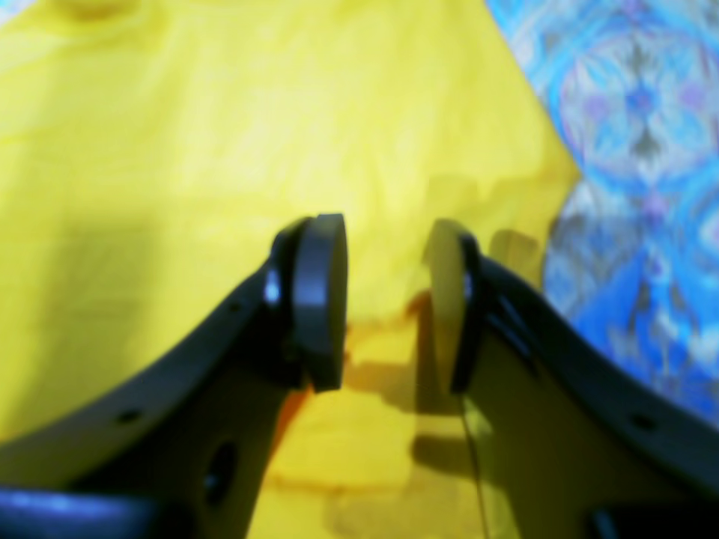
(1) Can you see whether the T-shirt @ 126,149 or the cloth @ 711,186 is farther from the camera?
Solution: T-shirt
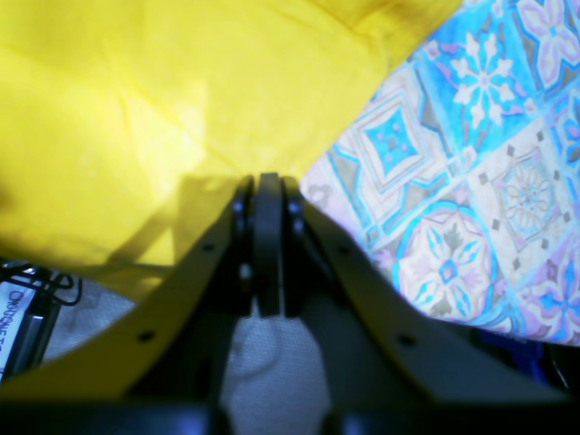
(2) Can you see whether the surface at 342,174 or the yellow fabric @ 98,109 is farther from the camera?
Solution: surface at 342,174
